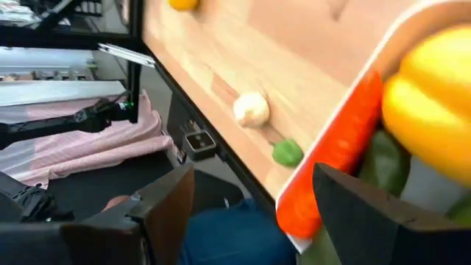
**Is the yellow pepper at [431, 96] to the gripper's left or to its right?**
right

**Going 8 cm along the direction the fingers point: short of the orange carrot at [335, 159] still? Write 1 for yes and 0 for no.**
0

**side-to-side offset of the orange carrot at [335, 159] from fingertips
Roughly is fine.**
right 2 in

